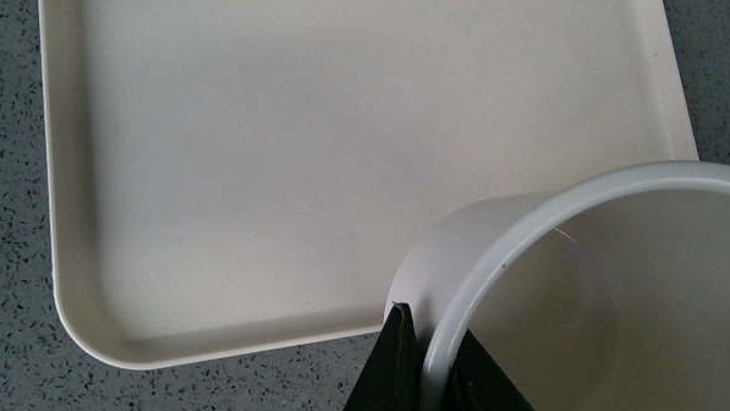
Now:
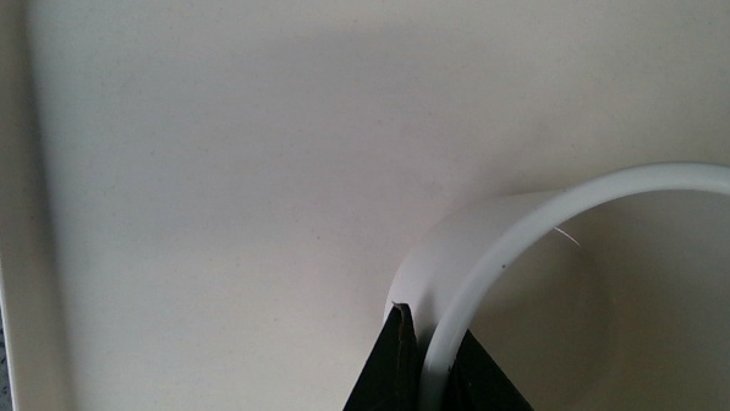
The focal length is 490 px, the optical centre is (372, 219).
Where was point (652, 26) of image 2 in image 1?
[563, 1]
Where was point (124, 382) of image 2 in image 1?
[154, 230]
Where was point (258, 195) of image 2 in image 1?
[272, 92]
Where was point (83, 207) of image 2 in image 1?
[128, 89]
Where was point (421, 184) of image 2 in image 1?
[397, 95]
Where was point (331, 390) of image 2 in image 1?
[326, 245]
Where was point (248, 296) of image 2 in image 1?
[261, 168]
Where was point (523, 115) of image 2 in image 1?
[473, 53]
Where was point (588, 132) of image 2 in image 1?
[519, 69]
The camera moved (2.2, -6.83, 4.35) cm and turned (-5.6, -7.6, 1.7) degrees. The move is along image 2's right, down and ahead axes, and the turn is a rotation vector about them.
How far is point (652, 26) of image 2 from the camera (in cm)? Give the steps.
Same point in image 1: (563, 1)
Lens distortion: small
Corrected for the turn = (563, 1) rotated by (5.6, 7.6, -1.7) degrees = (647, -84)
Shift in y = -84 - 26 = -110 px
Pixels from centre = -84 - 219 = -303 px
Depth = (focal length × move down - pixels from centre × move ahead) / shift = (490 × (-6.83) - (-303) × 4.35) / (-110) = (-3346.7 - (-1318.05)) / (-110) = -2028.65 / (-110) = 18.4 cm
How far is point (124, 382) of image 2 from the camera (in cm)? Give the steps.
Same point in image 1: (154, 230)
Lens distortion: small
Corrected for the turn = (154, 230) rotated by (5.6, 7.6, -1.7) degrees = (227, 188)
Shift in y = 188 - 382 = -194 px
Pixels from centre = 188 - 219 = -31 px
Depth = (focal length × move down - pixels from centre × move ahead) / shift = (490 × (-6.83) - (-31) × 4.35) / (-194) = (-3346.7 - (-134.85)) / (-194) = -3211.85 / (-194) = 16.6 cm
